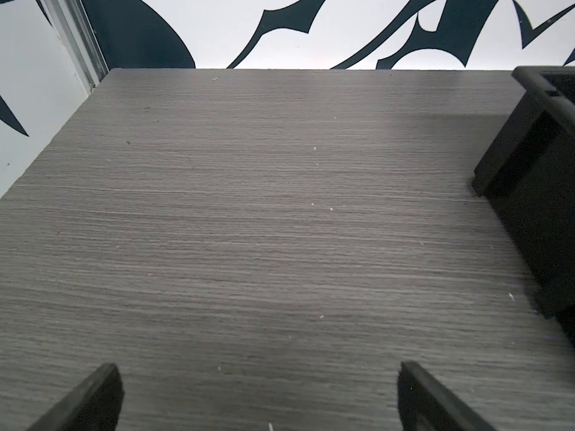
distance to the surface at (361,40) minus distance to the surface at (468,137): 112 mm
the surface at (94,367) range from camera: 145 mm
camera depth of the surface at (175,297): 175 mm
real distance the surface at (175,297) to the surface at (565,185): 243 mm
